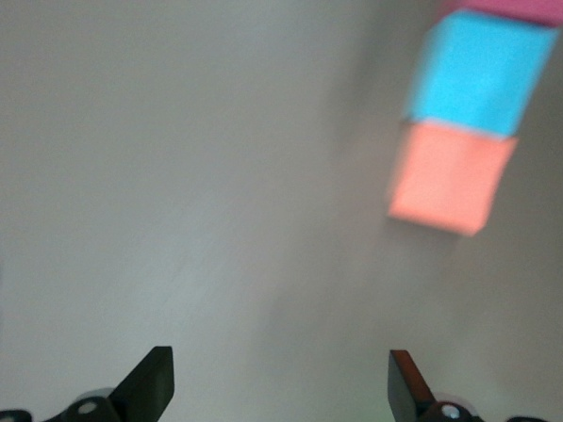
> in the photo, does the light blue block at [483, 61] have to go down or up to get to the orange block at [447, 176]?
down
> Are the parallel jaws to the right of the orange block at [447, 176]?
no
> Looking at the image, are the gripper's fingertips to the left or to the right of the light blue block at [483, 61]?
left
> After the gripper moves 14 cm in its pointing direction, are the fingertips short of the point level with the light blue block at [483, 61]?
no
